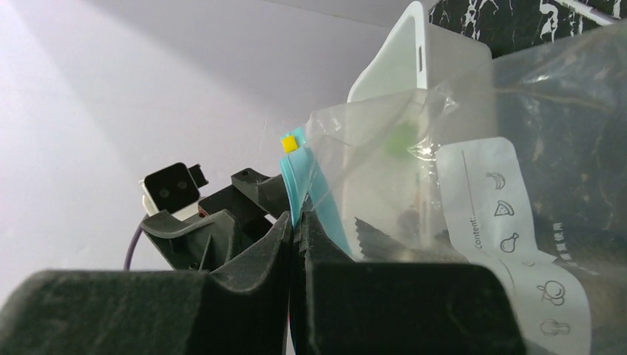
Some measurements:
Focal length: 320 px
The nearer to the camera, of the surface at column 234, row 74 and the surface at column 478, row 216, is the surface at column 478, row 216.
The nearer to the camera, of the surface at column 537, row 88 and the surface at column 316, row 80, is the surface at column 537, row 88.
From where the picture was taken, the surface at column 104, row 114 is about 67 cm away.
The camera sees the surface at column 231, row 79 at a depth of 73 cm.
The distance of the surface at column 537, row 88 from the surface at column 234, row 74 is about 60 cm.
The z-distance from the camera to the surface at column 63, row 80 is 65 cm.
